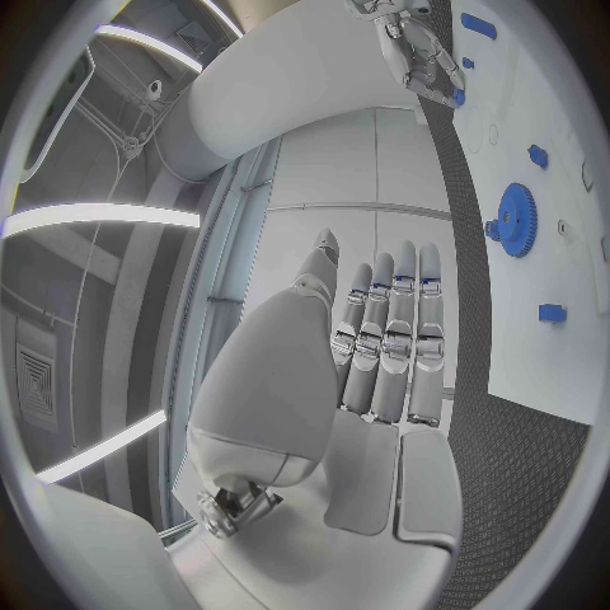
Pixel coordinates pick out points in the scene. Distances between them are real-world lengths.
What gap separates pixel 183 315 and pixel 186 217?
2.317ft

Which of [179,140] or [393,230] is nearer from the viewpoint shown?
[393,230]

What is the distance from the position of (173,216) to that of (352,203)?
1.227m

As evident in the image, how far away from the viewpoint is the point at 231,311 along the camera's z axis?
4.689 feet

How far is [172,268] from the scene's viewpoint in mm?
1388

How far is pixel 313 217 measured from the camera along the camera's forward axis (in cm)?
108.8

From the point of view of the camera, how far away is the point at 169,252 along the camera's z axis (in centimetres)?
134.2

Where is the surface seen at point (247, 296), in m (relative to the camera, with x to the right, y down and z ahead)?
(-0.423, -0.054, 1.199)

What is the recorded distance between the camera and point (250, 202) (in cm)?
161.6

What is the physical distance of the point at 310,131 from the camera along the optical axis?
130.4 centimetres

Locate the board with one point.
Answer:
(559, 191)

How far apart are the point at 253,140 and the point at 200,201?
755 millimetres

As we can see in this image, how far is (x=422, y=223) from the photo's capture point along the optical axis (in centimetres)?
78.9

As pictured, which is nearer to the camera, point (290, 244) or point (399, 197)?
point (399, 197)

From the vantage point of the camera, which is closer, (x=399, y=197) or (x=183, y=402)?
(x=399, y=197)

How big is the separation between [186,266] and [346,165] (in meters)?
1.474

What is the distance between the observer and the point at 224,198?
4.979ft

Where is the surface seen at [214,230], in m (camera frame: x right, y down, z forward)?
(-0.879, -0.578, 1.462)
